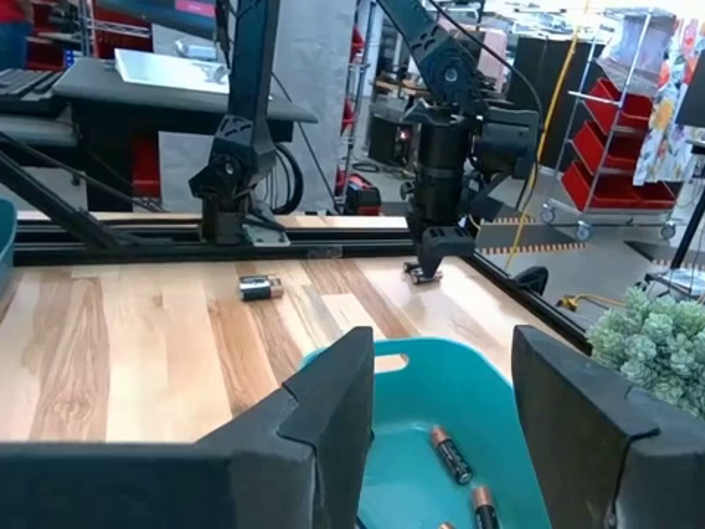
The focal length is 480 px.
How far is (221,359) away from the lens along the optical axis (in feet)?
1.481

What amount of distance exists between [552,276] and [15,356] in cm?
296.7

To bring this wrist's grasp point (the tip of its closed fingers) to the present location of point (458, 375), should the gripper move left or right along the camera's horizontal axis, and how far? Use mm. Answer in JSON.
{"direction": "right", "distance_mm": 66}

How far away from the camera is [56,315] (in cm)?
48.2

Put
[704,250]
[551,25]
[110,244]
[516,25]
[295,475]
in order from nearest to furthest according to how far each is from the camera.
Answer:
[295,475], [110,244], [704,250], [551,25], [516,25]

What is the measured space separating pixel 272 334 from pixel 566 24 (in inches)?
168.31

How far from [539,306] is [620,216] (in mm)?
3856

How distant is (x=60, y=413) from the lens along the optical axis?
368 mm

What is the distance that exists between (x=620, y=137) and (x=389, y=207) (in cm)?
186.4

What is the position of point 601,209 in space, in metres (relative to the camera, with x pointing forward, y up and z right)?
(3.754, 0.454, 2.052)

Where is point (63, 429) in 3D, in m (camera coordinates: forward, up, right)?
(0.355, -0.118, -0.204)

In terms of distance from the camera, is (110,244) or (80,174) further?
(80,174)

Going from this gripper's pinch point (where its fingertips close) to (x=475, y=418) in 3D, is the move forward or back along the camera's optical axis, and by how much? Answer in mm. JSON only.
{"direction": "forward", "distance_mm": 253}

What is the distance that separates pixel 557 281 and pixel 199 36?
8.433 ft

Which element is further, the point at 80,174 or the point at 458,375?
the point at 80,174

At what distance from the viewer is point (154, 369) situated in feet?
1.401

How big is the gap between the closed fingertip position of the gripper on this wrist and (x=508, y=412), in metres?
0.255

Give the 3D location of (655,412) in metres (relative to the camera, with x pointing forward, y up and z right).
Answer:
(0.062, -0.020, 0.042)

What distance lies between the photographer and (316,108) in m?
2.283

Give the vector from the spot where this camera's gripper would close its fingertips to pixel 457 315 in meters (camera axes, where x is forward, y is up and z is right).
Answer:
(0.481, -0.044, 0.113)

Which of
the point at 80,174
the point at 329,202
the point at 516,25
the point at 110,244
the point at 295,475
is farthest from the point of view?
the point at 516,25

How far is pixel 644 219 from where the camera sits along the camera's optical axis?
12.964 feet

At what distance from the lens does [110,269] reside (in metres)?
0.580

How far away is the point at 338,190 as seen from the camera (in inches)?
106.19

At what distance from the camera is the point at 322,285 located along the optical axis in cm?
61.3

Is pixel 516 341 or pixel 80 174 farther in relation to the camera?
pixel 80 174

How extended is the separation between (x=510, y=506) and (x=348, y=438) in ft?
0.951
